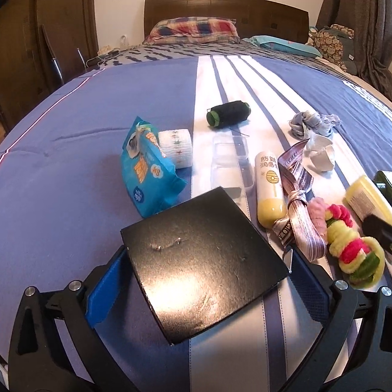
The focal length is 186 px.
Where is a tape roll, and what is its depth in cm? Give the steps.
Location: (177, 147)
Edges: (173, 129), (178, 169)
Span in pixels = sqrt((178 - 173)^2 + (169 - 129)^2) = 40 px
Actual span ≈ 3.2 cm
Distance = focal length * actual span / span in pixels = 186 * 3.2 / 40 = 14.9 cm
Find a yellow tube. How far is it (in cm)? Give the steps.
Location: (269, 189)
Edges: (256, 191), (282, 189)
Span in pixels = sqrt((282 - 256)^2 + (191 - 189)^2) = 26 px
Actual span ≈ 1.9 cm
Distance = focal length * actual span / span in pixels = 186 * 1.9 / 26 = 13.6 cm
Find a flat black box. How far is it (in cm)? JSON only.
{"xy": [200, 266], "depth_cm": 8.9}
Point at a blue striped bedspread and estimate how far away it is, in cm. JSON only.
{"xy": [58, 187], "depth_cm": 14.5}
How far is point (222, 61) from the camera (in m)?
0.476
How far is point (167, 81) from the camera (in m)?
0.325
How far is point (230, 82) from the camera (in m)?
0.322
